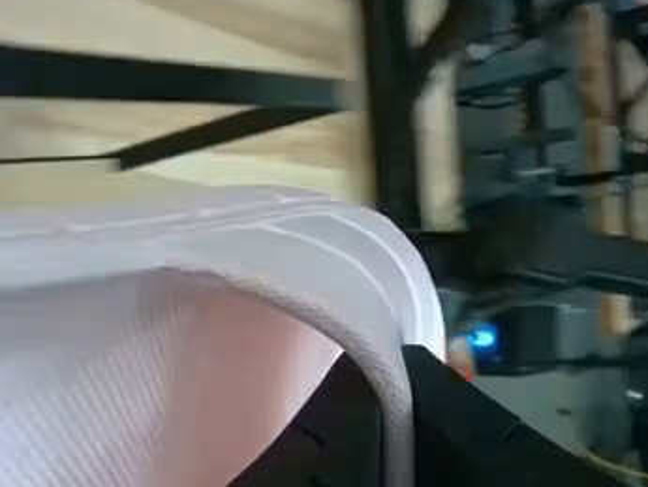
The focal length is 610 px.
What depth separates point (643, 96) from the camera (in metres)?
1.60

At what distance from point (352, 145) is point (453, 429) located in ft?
1.60

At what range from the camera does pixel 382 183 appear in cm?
56.2

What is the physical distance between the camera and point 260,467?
2.53 inches

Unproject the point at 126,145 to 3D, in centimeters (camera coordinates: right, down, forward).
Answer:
(-11.3, -5.6, 35.8)

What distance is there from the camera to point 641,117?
1553 millimetres

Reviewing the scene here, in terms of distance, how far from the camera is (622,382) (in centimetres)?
383.5

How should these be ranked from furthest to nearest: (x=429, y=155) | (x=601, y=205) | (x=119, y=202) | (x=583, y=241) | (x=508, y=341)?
(x=508, y=341)
(x=601, y=205)
(x=429, y=155)
(x=583, y=241)
(x=119, y=202)

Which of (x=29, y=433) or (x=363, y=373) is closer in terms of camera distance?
(x=363, y=373)

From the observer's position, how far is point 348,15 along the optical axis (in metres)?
0.56

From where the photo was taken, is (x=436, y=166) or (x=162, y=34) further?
(x=436, y=166)

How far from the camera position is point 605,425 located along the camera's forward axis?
153.79 inches

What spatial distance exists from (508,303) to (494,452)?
46.3 centimetres

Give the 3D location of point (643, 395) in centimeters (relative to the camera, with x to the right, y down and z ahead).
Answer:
(201.8, 96.0, 374.6)

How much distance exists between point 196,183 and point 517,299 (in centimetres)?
27.5

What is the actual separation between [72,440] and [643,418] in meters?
4.30

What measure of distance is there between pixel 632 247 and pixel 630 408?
12.791ft

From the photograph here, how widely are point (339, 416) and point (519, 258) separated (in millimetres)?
419

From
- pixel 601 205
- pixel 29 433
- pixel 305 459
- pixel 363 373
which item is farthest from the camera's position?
pixel 601 205

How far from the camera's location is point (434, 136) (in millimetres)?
678

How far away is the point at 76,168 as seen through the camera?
33.2 cm

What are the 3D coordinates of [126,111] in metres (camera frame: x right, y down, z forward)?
(-0.114, -0.076, 0.361)

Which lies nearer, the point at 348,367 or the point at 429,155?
the point at 348,367
